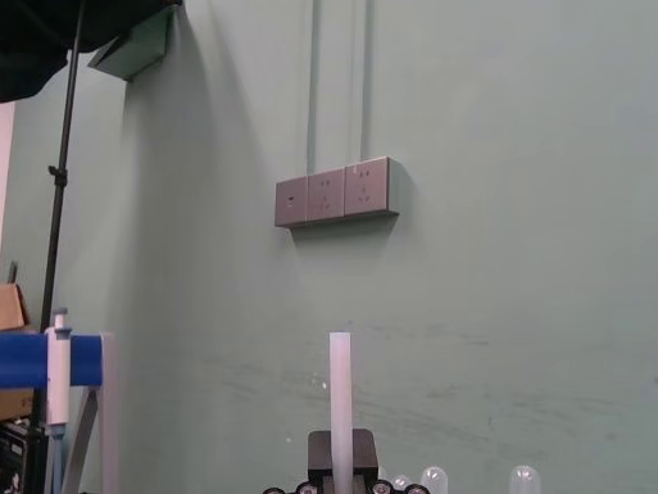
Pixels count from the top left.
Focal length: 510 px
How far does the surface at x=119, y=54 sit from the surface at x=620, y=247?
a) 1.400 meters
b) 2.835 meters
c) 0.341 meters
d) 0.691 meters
a
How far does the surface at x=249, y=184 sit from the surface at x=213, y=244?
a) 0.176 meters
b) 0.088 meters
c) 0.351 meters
a
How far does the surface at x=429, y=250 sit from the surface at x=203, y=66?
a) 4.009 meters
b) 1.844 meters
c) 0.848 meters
c
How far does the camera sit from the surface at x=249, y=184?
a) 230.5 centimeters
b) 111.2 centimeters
b
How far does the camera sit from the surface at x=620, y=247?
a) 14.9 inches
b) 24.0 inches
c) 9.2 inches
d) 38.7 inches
b
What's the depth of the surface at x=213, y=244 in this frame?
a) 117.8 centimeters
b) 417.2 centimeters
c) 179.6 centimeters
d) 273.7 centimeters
a
